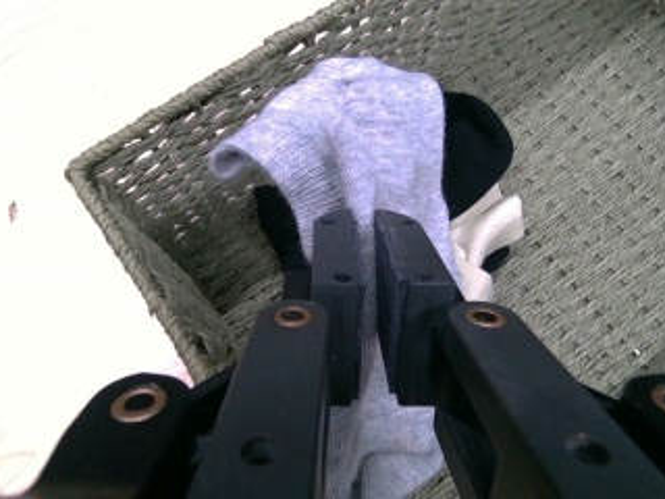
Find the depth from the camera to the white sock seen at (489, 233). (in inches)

The depth is 9.8 inches.

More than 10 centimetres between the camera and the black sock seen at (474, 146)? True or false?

True.

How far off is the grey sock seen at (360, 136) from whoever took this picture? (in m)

The grey sock seen at (360, 136) sits about 0.137 metres away.

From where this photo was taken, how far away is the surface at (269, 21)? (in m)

Approximately 0.340 metres.

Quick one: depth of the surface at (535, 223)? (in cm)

The depth is 27.9 centimetres.

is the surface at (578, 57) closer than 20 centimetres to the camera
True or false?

False.

